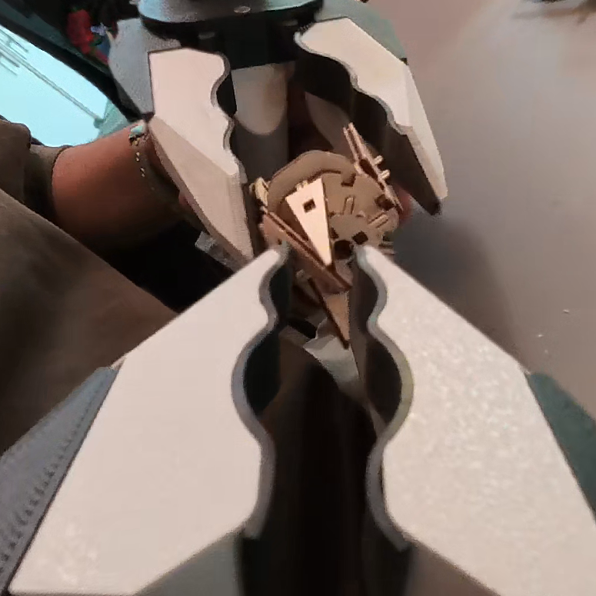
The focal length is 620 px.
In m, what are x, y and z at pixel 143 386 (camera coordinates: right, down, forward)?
(-0.023, 0.013, 0.092)

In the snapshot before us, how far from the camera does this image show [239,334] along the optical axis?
10.2 cm

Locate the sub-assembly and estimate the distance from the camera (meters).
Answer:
(354, 186), 0.159 meters

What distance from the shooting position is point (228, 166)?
17.2 cm

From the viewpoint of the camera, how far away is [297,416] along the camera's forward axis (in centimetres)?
24.9

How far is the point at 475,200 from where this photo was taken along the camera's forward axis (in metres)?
0.243

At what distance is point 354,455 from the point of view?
22.2 centimetres

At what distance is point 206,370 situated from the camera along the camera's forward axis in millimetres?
95

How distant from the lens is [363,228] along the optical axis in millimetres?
155

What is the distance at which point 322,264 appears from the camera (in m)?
0.147

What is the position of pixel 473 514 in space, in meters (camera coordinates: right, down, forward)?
(0.021, 0.025, 0.071)
